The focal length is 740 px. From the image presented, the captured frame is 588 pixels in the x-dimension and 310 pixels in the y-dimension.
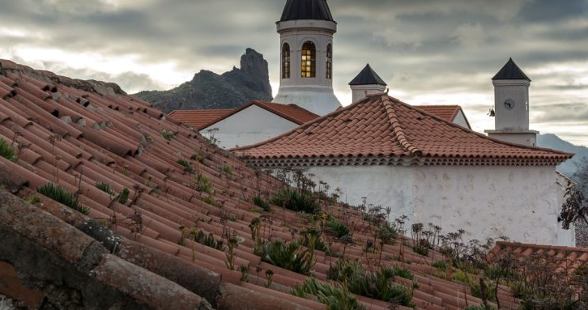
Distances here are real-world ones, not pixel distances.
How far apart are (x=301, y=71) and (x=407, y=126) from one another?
22.7 m

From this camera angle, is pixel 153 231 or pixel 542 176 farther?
pixel 542 176

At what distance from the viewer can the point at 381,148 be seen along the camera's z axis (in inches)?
679

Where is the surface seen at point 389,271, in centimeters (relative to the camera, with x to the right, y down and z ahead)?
(69, 84, 538)

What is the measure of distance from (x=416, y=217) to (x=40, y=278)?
573 inches

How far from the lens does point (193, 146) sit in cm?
931

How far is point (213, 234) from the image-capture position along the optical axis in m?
5.14

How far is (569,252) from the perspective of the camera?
43.1 feet

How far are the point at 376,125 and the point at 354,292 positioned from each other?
46.8 ft

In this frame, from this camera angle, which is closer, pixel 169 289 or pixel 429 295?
pixel 169 289

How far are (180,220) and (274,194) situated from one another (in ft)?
9.72

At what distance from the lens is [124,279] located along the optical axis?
3.07 metres

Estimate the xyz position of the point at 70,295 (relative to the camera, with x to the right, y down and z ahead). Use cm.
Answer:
(-94, 59, 306)

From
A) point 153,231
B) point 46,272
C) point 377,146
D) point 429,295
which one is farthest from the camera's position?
point 377,146

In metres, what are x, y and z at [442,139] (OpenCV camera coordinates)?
(3.74, -0.39, 18.89)

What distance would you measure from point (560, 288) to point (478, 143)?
13815mm

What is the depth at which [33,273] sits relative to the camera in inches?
121

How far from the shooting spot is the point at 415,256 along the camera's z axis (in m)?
7.49

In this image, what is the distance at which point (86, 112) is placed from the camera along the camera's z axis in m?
7.42

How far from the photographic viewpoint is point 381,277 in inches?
193

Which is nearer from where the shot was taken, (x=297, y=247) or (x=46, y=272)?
(x=46, y=272)

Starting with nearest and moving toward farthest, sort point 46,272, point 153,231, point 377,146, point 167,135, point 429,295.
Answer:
point 46,272, point 153,231, point 429,295, point 167,135, point 377,146

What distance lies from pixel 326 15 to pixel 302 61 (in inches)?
112
